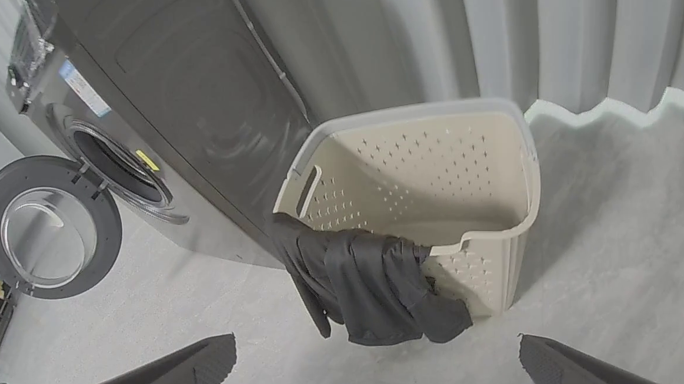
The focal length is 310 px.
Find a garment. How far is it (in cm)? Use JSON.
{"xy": [371, 280], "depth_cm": 40.2}
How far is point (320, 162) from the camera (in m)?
0.585
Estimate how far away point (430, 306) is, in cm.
42.3
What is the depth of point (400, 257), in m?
0.382
